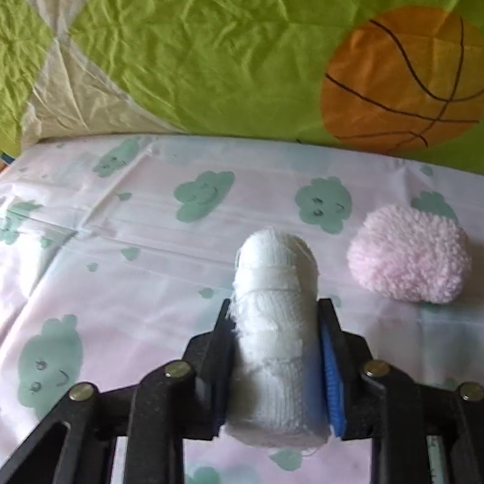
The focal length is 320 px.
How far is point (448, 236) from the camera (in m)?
0.168
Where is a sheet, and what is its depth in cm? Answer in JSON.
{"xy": [86, 266], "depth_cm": 19.1}
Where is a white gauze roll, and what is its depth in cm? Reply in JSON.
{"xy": [278, 400], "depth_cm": 8.0}
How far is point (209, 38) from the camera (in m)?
0.215
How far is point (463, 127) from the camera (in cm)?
24.2
